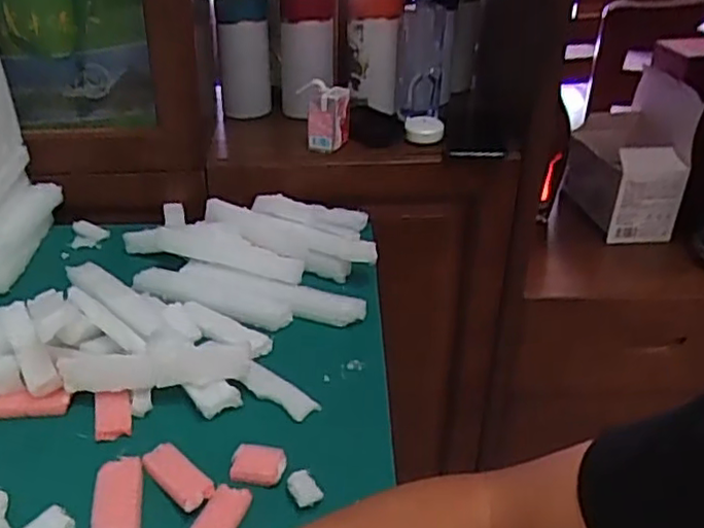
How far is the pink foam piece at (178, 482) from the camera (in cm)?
50.0
